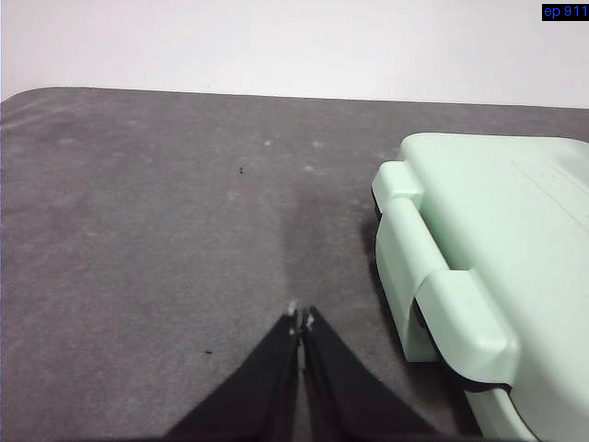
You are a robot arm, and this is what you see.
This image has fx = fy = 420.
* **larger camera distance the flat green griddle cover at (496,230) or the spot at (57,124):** The spot at (57,124)
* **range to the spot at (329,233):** 36 cm
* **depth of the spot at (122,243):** 34 cm
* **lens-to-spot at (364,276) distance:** 32 cm
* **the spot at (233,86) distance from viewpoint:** 68 cm
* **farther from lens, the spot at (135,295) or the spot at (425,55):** The spot at (425,55)
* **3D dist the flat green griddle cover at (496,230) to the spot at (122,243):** 27 cm
